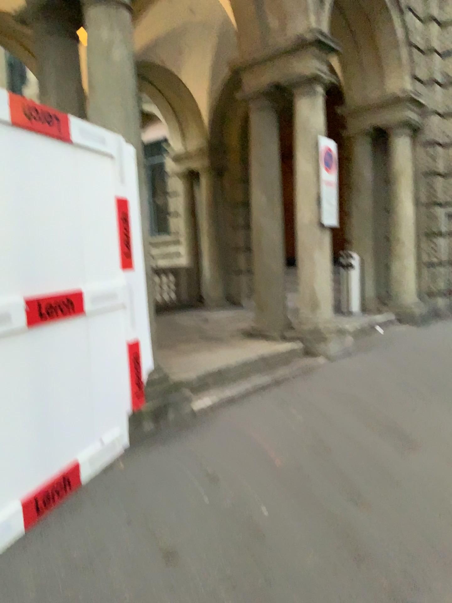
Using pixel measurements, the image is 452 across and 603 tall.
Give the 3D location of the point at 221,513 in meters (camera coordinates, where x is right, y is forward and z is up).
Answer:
(-0.02, 2.60, -1.14)

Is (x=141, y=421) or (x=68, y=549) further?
(x=141, y=421)

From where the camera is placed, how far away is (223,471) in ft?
10.2

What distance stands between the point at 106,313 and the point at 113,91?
1748mm

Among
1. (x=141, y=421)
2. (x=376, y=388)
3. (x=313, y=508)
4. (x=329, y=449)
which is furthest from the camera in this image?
(x=376, y=388)

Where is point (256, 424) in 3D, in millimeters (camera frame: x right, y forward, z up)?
(250, 3961, -1021)

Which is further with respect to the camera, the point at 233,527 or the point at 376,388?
the point at 376,388

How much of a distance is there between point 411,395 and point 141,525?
9.72 ft

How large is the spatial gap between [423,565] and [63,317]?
2.10 meters

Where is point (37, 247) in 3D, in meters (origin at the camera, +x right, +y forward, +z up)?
(-0.96, 2.56, 0.24)

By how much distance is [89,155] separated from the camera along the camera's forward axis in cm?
301

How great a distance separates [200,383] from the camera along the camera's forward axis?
4.61 meters

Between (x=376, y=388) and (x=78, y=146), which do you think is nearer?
(x=78, y=146)

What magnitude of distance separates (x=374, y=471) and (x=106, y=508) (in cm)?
159

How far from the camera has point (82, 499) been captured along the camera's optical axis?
9.16 ft

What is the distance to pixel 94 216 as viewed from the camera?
10.1 ft

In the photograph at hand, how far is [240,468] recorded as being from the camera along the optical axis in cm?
314

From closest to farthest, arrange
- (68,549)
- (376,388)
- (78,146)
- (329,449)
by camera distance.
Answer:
1. (68,549)
2. (78,146)
3. (329,449)
4. (376,388)

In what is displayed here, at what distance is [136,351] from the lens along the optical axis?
3506mm

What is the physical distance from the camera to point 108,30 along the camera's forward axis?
386 cm

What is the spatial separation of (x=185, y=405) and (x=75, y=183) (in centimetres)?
200

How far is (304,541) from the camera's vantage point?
2320 mm

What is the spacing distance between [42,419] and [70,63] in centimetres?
303
